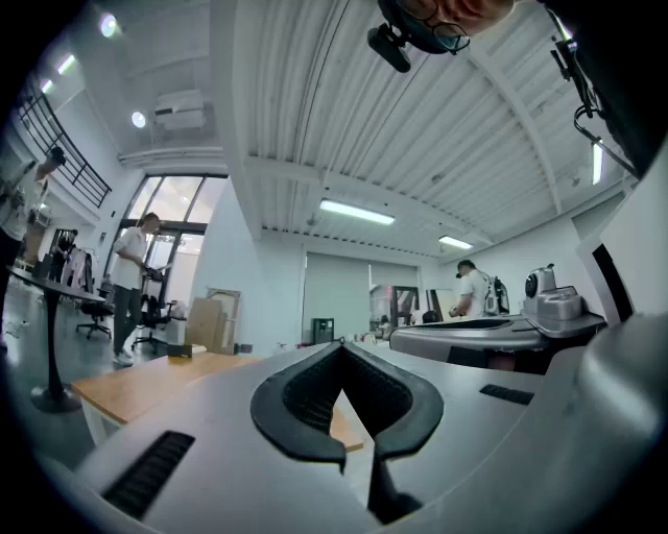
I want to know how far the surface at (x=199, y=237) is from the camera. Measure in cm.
311.0 cm

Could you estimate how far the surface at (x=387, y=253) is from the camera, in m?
4.260 m

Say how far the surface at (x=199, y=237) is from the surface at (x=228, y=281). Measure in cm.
155.4 cm

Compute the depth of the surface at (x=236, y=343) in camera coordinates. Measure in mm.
2433 mm

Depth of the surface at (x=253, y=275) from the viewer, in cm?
303.5 cm

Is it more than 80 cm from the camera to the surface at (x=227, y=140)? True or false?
true

